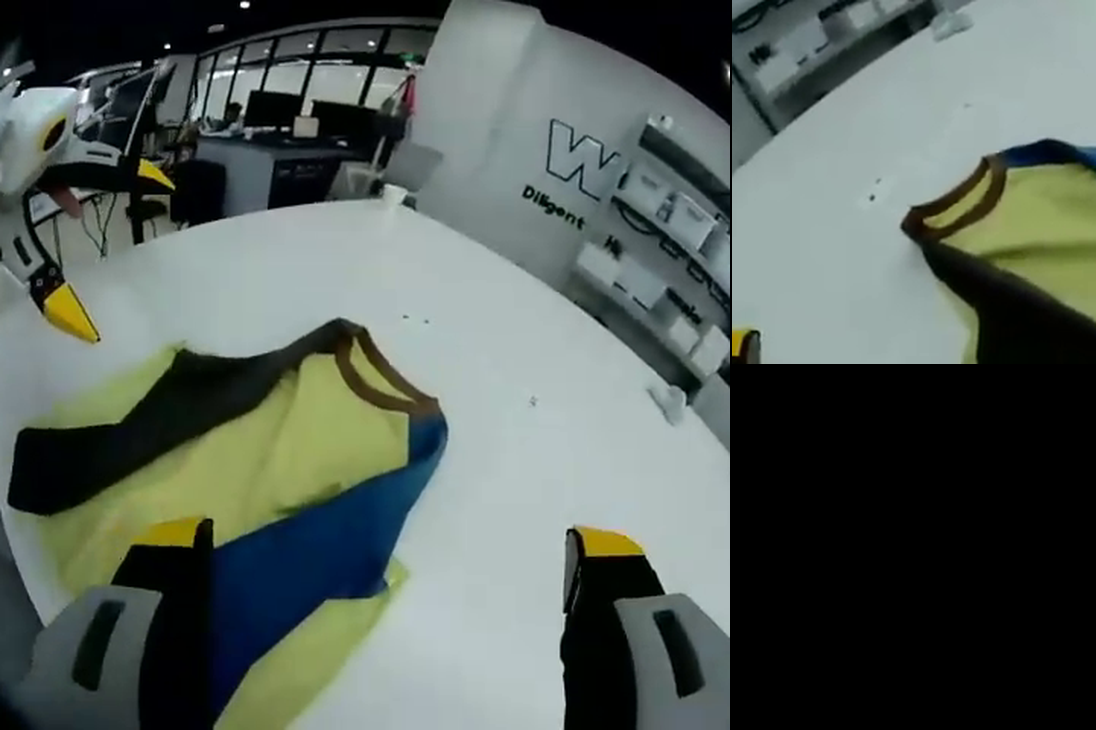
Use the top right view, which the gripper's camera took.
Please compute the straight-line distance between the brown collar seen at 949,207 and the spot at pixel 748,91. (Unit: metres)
2.392 m
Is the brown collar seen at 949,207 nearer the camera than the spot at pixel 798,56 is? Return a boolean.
true
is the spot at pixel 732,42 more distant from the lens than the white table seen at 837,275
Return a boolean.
true
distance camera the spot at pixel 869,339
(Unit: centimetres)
30.2 cm from the camera.
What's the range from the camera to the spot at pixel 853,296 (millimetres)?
That's 353 mm.
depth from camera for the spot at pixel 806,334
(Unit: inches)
13.4 in from the camera.
